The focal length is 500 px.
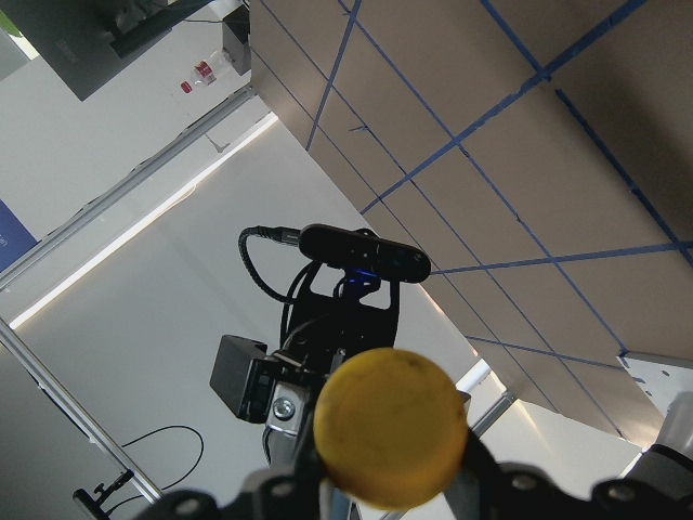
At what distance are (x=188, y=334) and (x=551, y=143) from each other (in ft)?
6.748

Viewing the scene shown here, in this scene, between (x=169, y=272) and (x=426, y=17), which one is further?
(x=169, y=272)

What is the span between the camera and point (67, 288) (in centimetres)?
225.0

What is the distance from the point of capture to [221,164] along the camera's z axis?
2372mm

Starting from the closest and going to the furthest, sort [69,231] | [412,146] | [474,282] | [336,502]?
[336,502] → [412,146] → [474,282] → [69,231]

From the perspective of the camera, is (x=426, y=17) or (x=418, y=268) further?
(x=426, y=17)

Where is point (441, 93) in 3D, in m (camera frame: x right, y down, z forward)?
(0.124, -0.229, 0.704)

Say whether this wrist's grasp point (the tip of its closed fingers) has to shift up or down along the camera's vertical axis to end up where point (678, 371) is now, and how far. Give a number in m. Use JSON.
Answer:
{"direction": "down", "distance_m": 0.099}

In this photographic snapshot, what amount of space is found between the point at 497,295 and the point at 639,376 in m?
0.328

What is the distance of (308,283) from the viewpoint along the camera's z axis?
332 millimetres

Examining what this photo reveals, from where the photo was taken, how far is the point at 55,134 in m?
2.276

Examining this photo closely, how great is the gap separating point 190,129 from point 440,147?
32.41 inches

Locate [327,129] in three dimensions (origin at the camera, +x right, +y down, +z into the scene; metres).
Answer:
(-0.060, -0.299, 1.178)

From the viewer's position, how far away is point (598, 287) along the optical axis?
2.408 ft

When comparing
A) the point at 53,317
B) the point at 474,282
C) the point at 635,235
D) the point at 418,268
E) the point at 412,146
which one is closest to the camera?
the point at 418,268

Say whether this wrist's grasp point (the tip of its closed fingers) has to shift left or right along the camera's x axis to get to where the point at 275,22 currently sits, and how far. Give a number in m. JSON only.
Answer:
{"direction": "left", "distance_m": 0.163}

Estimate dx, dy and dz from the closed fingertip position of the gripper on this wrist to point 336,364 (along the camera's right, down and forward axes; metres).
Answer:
(-0.020, -0.003, 0.104)

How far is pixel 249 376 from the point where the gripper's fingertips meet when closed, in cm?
7.7

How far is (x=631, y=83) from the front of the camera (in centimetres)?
45.1

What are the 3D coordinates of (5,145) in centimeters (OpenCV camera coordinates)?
(-156.3, -50.0, 224.2)

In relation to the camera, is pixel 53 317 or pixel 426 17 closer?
pixel 426 17

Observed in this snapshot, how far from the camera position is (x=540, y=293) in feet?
2.935

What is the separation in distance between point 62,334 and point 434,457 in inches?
99.22

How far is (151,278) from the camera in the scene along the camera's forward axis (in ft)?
7.578

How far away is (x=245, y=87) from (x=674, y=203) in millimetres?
1182

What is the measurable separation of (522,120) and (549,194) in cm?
11.6

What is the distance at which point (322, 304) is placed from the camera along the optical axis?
312mm
